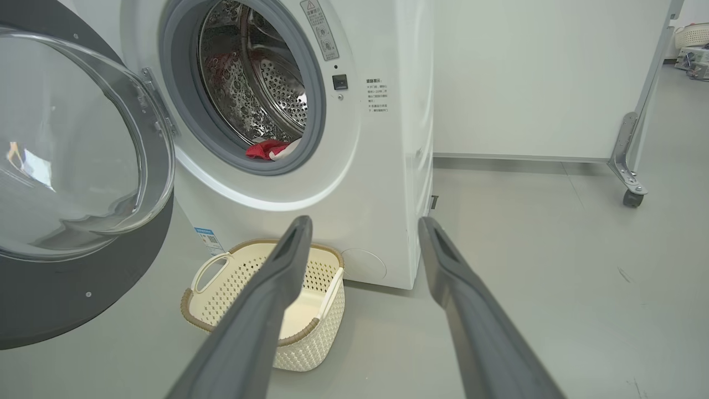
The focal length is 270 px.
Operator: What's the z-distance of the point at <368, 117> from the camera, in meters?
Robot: 0.401m
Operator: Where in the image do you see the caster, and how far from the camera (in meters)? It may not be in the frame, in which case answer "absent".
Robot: <632, 200>, 0.699m
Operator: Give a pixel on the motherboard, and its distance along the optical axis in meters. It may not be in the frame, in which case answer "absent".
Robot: absent
